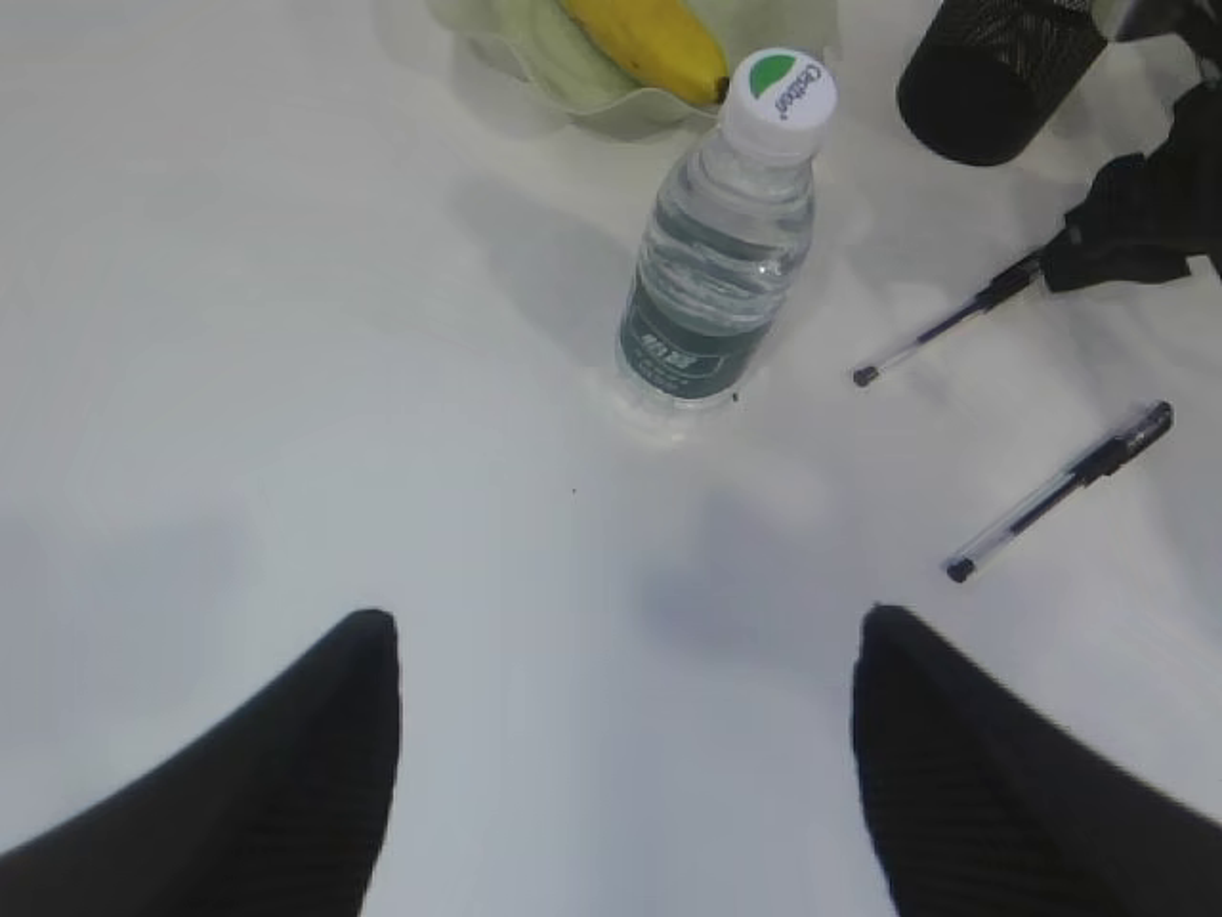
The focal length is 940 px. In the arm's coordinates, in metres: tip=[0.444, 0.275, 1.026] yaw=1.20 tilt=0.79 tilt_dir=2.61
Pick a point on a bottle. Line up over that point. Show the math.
Bottle: pixel (728, 237)
Going straight down, the gripper lands at: (507, 777)
Error right in the picture ≈ 0.056 m
Error up in the picture ≈ 0.165 m
Picture right, in the arm's axes = (cos(yaw), sin(yaw)) = (cos(1.20), sin(1.20)) = (0.362, 0.932)
Picture up, in the arm's axes = (-sin(yaw), cos(yaw)) = (-0.932, 0.362)
Move = error right * picture right + error up * picture up = 0.056 * (0.362, 0.932) + 0.165 * (-0.932, 0.362) = (-0.134, 0.112) m
New position = tip + move = (0.444, 0.275) + (-0.134, 0.112) = (0.310, 0.387) m
Length of the move = sqrt((-0.134)^2 + 0.112^2) = 0.175 m
Already lined up (within 0.02 m)? 0.175 >= 0.02, so no
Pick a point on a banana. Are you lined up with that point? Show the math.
Banana: pixel (655, 39)
Going straight down, the gripper lands at: (507, 777)
Error right in the picture ≈ 0.048 m
Error up in the picture ≈ 0.329 m
Picture right, in the arm's axes = (cos(yaw), sin(yaw)) = (cos(1.20), sin(1.20)) = (0.362, 0.932)
Picture up, in the arm's axes = (-sin(yaw), cos(yaw)) = (-0.932, 0.362)
Move = error right * picture right + error up * picture up = 0.048 * (0.362, 0.932) + 0.329 * (-0.932, 0.362) = (-0.289, 0.164) m
New position = tip + move = (0.444, 0.275) + (-0.289, 0.164) = (0.155, 0.439) m
Length of the move = sqrt((-0.289)^2 + 0.164^2) = 0.332 m
Lined up (within 0.02 m)? 0.332 >= 0.02, so no
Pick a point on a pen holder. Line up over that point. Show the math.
Pen holder: pixel (995, 65)
Going straight down, the gripper lands at: (507, 777)
Error right in the picture ≈ 0.212 m
Error up in the picture ≈ 0.326 m
Picture right, in the arm's axes = (cos(yaw), sin(yaw)) = (cos(1.20), sin(1.20)) = (0.362, 0.932)
Picture up, in the arm's axes = (-sin(yaw), cos(yaw)) = (-0.932, 0.362)
Move = error right * picture right + error up * picture up = 0.212 * (0.362, 0.932) + 0.326 * (-0.932, 0.362) = (-0.227, 0.316) m
New position = tip + move = (0.444, 0.275) + (-0.227, 0.316) = (0.217, 0.591) m
Length of the move = sqrt((-0.227)^2 + 0.316^2) = 0.389 m
Already lined up (within 0.02 m)? 0.389 >= 0.02, so no
